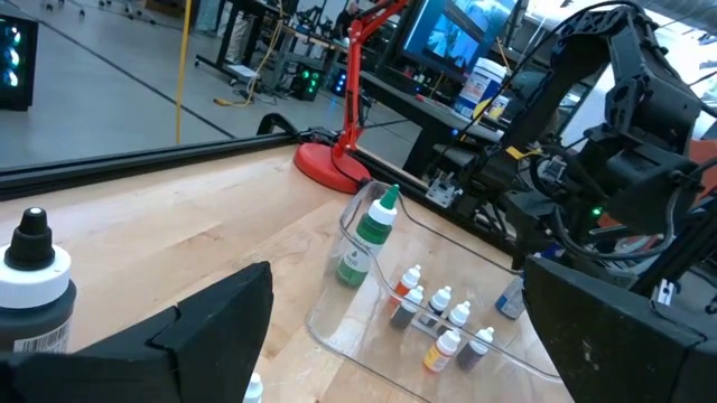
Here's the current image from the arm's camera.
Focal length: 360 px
### What's the as-the-crow-flies distance from the surface at (555, 339) to the surface at (10, 209)?
approx. 0.39 metres

### Is the distance from the camera to the surface at (136, 50) greater than the distance to the surface at (10, 209)?
yes

### How far is the surface at (204, 28) from me, looking through this camera?
approx. 5.12 metres

